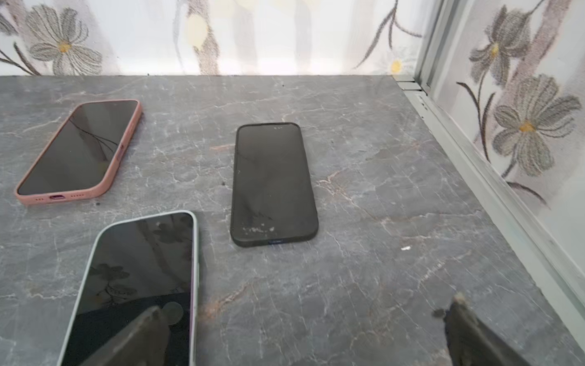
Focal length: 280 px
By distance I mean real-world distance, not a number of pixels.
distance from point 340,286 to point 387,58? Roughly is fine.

Around 416 mm.

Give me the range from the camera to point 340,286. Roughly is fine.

Around 212 mm.

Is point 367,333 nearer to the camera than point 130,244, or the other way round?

Point 367,333.

